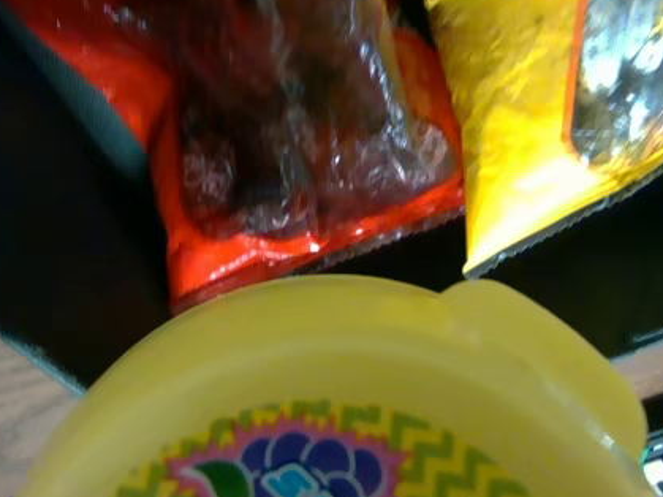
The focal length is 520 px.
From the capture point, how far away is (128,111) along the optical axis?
0.123 metres

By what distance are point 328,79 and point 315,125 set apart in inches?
0.42

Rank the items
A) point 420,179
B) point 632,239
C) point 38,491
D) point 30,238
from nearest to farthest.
point 38,491 → point 30,238 → point 420,179 → point 632,239

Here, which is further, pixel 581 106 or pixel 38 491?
pixel 581 106

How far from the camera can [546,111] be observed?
0.347ft

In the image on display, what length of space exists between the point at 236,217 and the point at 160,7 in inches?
2.05

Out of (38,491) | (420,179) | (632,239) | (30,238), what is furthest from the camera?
(632,239)

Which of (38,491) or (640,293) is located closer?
(38,491)

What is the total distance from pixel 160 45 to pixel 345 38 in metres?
0.038

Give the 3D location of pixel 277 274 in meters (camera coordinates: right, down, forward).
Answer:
(-0.015, 0.007, 0.146)

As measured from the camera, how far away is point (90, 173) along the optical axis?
0.127 meters

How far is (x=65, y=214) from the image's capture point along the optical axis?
11.0 centimetres

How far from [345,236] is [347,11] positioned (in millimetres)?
61

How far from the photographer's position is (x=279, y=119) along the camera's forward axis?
0.109 meters

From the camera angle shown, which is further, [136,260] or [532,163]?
[136,260]

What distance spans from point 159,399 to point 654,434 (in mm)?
385

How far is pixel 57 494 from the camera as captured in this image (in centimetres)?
6.0

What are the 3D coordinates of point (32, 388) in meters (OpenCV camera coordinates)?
(-0.123, 0.058, 0.212)

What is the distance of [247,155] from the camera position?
120 mm

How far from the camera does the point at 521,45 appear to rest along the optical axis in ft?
0.346

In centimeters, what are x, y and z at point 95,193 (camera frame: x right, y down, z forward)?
(-5.8, -1.3, 12.6)

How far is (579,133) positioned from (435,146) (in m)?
0.030

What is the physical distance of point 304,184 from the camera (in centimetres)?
12.2
